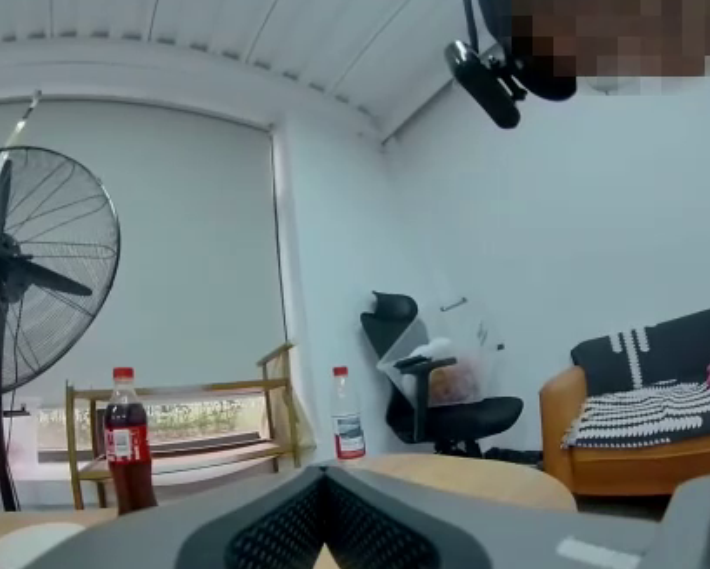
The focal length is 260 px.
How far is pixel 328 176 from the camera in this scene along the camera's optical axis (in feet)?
5.72

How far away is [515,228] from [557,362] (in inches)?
31.80

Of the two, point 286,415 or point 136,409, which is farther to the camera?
point 286,415

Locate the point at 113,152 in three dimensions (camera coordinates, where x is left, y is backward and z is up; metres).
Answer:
(1.318, -1.102, 0.836)

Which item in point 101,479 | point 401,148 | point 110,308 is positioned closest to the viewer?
point 101,479

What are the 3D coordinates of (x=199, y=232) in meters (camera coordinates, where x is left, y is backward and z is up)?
(0.811, -1.263, 0.305)

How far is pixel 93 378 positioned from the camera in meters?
0.71

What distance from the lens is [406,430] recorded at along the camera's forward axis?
3.493ft

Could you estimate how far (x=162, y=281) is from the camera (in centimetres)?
105.2

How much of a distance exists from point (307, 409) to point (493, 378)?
3.763 feet

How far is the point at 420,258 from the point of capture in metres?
2.03

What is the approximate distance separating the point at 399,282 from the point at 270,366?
3.498 ft

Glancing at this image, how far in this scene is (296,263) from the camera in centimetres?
136.6

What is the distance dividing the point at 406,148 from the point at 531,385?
207.8 centimetres

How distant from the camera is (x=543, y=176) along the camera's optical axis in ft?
4.63

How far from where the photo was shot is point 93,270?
505mm

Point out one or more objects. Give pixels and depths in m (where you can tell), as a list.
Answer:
- fan [6, 270]
- office chair [474, 418]: 0.843 m
- orange sofa [667, 401]

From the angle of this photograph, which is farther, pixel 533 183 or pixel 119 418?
pixel 533 183
